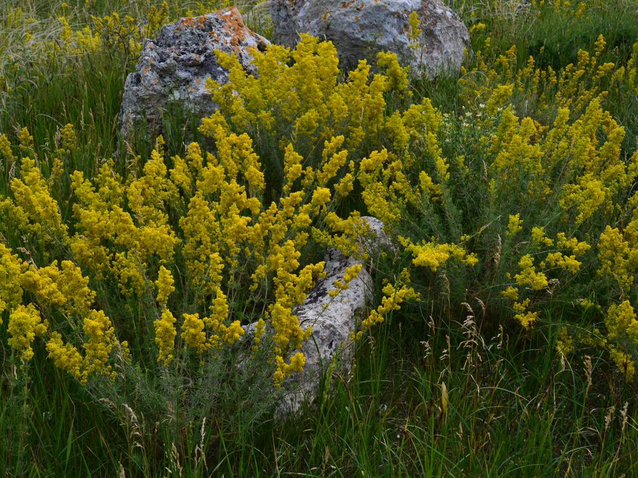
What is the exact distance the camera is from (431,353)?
2.31 metres

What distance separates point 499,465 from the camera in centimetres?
202

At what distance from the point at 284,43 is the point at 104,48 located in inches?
73.3

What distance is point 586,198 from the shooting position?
2.81m

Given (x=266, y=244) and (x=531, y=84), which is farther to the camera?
(x=531, y=84)

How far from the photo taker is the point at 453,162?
3.45 meters

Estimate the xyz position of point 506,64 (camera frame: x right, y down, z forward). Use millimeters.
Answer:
(1690, -1573, 5260)

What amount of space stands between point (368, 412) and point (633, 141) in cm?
312

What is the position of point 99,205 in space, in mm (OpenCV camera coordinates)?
(-983, -148, 2614)

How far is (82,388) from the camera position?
7.04 feet

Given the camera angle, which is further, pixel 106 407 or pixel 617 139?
pixel 617 139

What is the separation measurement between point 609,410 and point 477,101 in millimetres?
2973

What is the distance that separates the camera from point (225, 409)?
2162 millimetres

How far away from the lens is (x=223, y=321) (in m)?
2.45

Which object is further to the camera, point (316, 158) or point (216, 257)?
point (316, 158)

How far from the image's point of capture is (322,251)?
317 cm

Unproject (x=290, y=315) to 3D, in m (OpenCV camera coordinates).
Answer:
(-0.10, 0.28, 2.14)

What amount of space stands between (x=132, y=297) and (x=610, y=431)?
204 centimetres

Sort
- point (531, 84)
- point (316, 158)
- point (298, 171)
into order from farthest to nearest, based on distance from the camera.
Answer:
point (531, 84) → point (316, 158) → point (298, 171)

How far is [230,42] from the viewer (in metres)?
4.50

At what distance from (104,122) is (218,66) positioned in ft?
3.16

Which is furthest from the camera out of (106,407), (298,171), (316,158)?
(316,158)

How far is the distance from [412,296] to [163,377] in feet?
3.76
